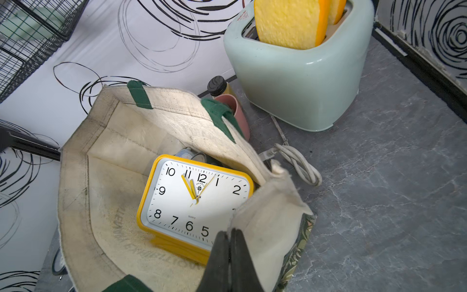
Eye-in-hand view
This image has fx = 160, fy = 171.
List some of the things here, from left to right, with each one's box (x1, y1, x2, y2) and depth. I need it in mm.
- beige canvas tote bag: [58, 81, 315, 292], 289 mm
- yellow alarm clock: [137, 155, 254, 264], 220 mm
- bottle with black cap: [207, 76, 236, 98], 346 mm
- light green toaster: [224, 0, 374, 131], 227 mm
- yellow bread slice: [254, 0, 330, 50], 203 mm

